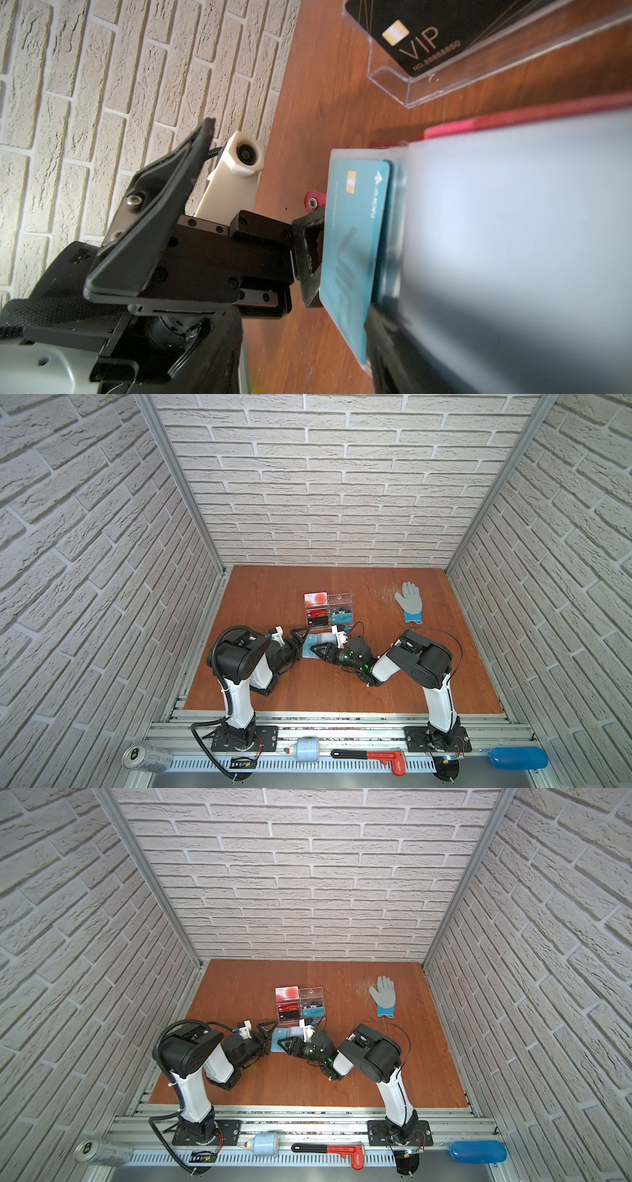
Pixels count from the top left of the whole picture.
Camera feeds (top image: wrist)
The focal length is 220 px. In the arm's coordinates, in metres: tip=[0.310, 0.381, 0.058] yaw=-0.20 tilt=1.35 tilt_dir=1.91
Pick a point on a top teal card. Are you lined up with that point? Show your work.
Top teal card: pixel (355, 239)
Spot straight below the gripper: (350, 319)
Error right in the image ≈ 0.015 m
Error up in the image ≈ 0.031 m
Image right, in the arm's axes = (cos(yaw), sin(yaw)) = (cos(-0.20), sin(-0.20)) = (0.980, -0.199)
Image up, in the arm's axes = (-sin(yaw), cos(yaw)) = (0.199, 0.980)
Move = error right × image right + error up × image up = 0.015 × (0.980, -0.199) + 0.031 × (0.199, 0.980) = (0.021, 0.027) m
Goal = tip + move = (0.310, 0.381) + (0.021, 0.027) = (0.331, 0.408) m
Length of the move = √(0.021² + 0.027²) = 0.034 m
Lined up (within 0.02 m)? 0.034 ≥ 0.02, so no
